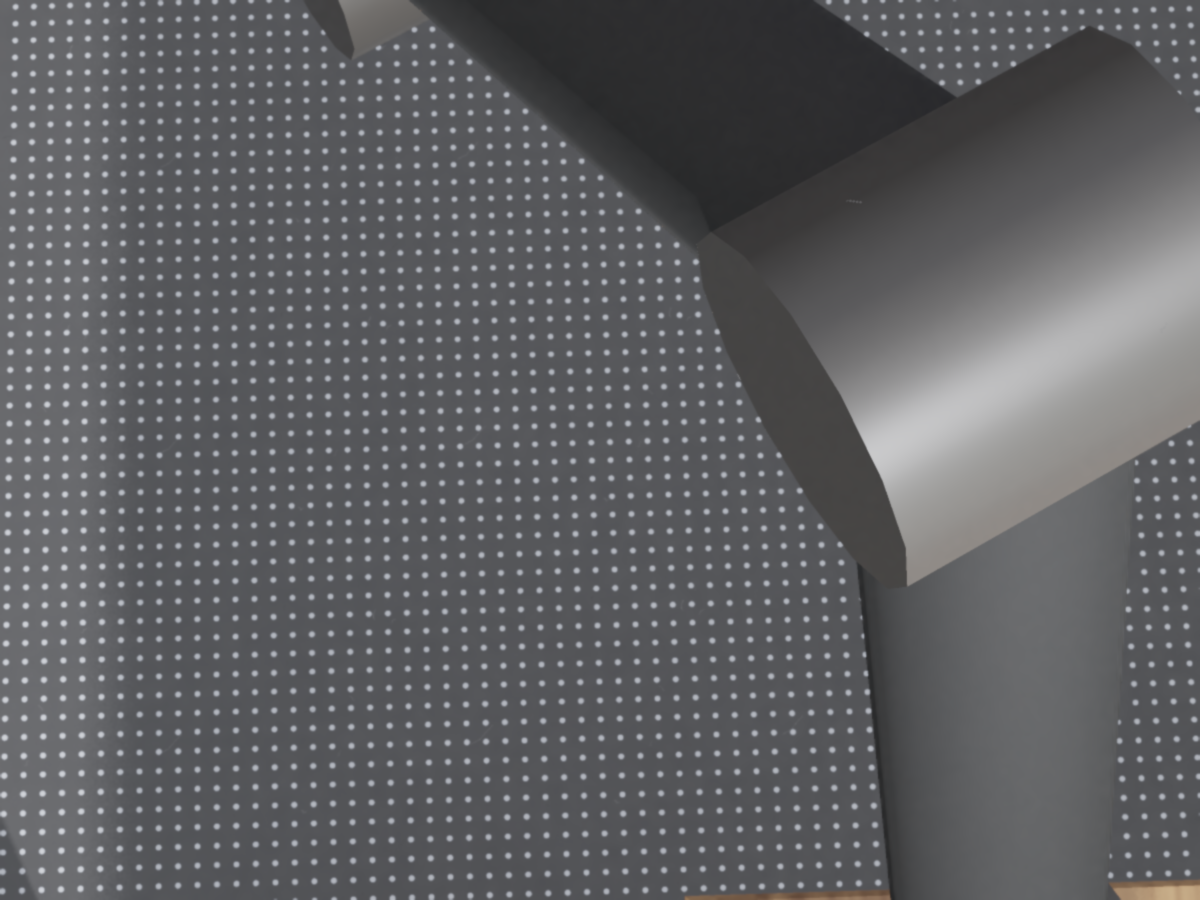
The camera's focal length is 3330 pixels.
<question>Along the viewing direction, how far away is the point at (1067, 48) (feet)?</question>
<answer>Approximately 1.6 ft</answer>
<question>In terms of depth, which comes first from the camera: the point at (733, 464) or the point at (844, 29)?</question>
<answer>The point at (844, 29)</answer>
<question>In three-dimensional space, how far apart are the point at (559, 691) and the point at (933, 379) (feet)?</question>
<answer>Approximately 4.6 ft</answer>
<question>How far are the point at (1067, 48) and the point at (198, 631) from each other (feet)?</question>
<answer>Approximately 4.6 ft</answer>
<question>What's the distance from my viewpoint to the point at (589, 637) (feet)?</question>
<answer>Approximately 6.1 ft</answer>
